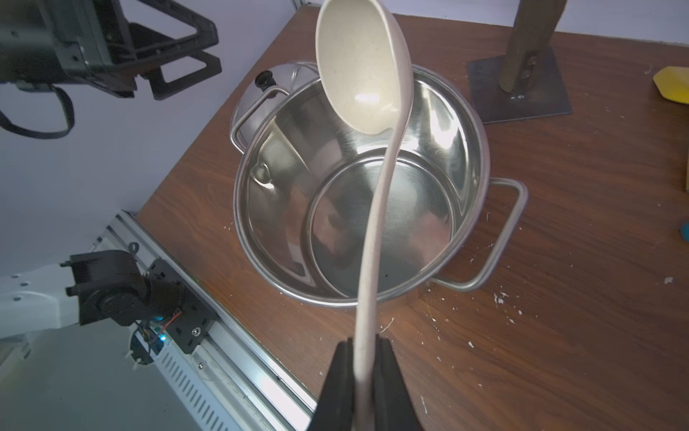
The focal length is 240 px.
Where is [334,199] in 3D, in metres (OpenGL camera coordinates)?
(-0.025, 0.027, -0.405)

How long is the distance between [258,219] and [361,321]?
0.26 m

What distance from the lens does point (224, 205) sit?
1.710 ft

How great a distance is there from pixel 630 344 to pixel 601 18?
48.7cm

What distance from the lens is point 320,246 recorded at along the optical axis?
1.278 ft

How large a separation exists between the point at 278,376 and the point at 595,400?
385 millimetres

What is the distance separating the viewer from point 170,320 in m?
0.42

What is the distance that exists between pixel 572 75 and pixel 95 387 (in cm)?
97.6

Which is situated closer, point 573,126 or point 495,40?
point 573,126

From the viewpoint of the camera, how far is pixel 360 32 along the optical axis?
15.4cm

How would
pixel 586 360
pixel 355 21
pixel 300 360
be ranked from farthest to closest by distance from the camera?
pixel 300 360 > pixel 586 360 > pixel 355 21

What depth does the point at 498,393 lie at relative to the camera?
28.0 cm

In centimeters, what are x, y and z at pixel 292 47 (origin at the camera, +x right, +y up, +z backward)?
(-15.9, 43.9, -67.1)

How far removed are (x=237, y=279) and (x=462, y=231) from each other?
0.40 meters

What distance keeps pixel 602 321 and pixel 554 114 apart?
0.29 meters

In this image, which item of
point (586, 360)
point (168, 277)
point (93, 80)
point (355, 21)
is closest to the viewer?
point (355, 21)

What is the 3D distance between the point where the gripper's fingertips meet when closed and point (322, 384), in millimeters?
298

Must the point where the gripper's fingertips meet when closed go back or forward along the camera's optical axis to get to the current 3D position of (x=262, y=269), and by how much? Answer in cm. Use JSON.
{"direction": "forward", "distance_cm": 14.6}

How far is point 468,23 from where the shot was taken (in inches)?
19.97

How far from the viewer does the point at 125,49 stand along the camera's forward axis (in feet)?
0.60

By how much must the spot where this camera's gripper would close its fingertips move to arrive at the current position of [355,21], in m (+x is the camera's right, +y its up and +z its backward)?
(-0.002, 0.164, -0.056)

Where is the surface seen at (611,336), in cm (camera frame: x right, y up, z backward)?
(29.5, -12.6, -27.1)

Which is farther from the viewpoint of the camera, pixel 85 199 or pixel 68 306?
pixel 85 199

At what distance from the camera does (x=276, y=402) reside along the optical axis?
0.34m

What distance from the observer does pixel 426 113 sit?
0.962ft

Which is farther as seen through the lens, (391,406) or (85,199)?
(85,199)

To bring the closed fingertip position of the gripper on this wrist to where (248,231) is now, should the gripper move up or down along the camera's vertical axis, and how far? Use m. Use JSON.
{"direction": "up", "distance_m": 0.034}
